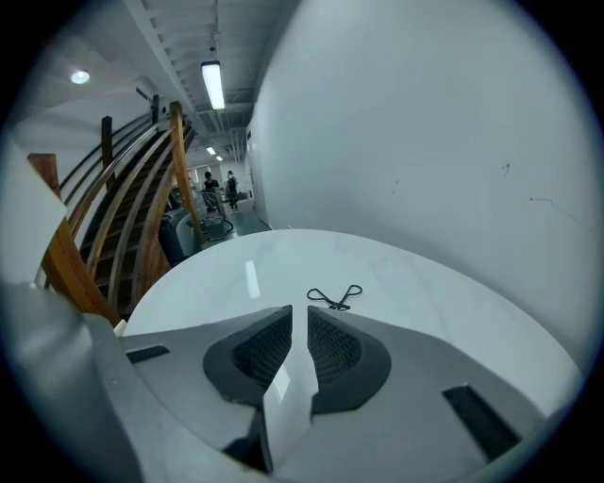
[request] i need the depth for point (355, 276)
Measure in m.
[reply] About 0.253 meters.
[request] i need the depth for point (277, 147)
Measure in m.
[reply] About 1.167 meters.
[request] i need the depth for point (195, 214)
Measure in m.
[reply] About 1.992 meters.
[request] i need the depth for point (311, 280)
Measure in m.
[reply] About 0.254 meters.
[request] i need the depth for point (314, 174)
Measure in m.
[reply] About 0.710 meters.
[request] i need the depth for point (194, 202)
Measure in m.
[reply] About 2.191 meters.
